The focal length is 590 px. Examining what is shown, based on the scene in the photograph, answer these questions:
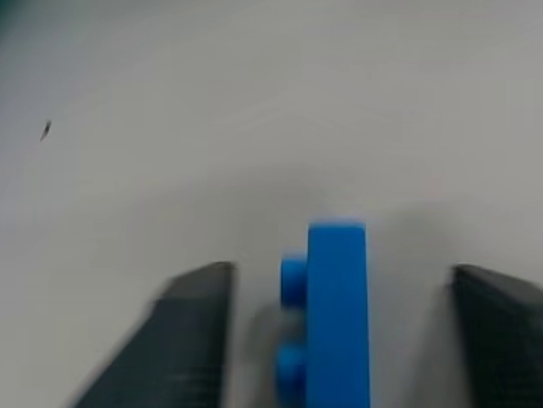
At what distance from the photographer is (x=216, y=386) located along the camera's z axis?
0.291ft

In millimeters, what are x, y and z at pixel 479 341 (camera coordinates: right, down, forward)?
(34, 23, 93)

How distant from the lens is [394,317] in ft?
0.327

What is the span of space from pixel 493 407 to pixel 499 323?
0.013 meters

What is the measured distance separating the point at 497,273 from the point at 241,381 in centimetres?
4.8

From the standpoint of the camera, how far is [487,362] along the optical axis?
0.089 m

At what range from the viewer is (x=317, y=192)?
0.117 metres

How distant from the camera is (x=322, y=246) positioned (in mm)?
98

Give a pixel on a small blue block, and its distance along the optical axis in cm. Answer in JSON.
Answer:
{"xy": [333, 320], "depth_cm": 9.2}

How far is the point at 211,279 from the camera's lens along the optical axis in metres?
0.099

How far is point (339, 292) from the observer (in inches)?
3.71

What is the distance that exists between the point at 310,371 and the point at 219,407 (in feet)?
0.052

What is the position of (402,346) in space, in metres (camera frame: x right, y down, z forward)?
(0.022, 0.024, 0.097)

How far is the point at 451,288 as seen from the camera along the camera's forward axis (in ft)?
0.329
